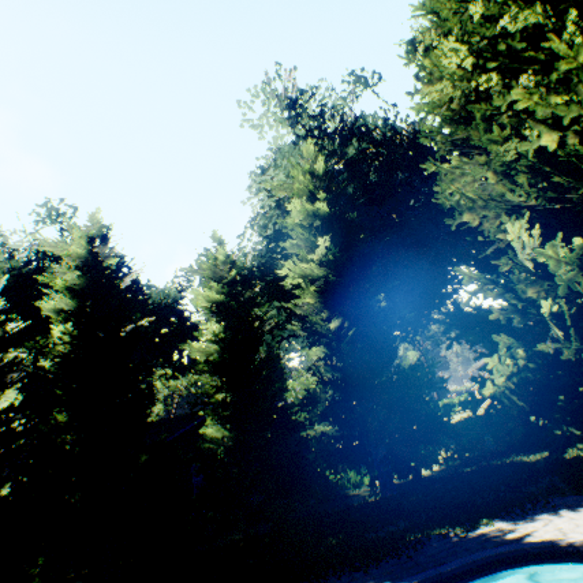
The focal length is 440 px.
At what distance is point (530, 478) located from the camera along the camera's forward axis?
15.1 m

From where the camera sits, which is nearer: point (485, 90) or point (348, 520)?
point (485, 90)

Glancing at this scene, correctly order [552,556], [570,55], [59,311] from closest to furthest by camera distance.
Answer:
[552,556] → [570,55] → [59,311]

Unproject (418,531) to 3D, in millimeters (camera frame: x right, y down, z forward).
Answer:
(3778, 6980, 12829)

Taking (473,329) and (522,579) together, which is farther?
(473,329)

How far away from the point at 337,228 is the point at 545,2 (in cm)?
1137

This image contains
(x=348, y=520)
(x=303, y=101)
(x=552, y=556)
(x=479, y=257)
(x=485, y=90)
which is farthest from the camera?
(x=303, y=101)

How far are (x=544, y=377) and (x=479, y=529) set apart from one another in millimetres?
5121

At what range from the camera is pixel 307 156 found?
2207 centimetres

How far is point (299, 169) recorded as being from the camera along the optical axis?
68.0 ft

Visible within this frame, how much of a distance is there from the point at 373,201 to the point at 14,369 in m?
23.8

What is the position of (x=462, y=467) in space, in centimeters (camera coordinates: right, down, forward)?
(803, 815, 2006)

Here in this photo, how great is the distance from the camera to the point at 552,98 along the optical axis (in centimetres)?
1190

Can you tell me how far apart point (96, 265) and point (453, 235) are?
1482 centimetres

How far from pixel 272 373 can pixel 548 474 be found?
37.2 ft

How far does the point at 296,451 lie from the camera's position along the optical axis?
16.9 m

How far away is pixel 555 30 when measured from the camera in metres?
12.7

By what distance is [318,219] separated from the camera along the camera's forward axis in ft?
67.2

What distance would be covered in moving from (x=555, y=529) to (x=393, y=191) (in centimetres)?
2479

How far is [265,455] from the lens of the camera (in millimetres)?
16369

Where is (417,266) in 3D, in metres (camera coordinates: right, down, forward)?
(8.58, -1.73, 28.65)

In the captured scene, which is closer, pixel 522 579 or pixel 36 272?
pixel 522 579

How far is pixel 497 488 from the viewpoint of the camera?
15.0 meters
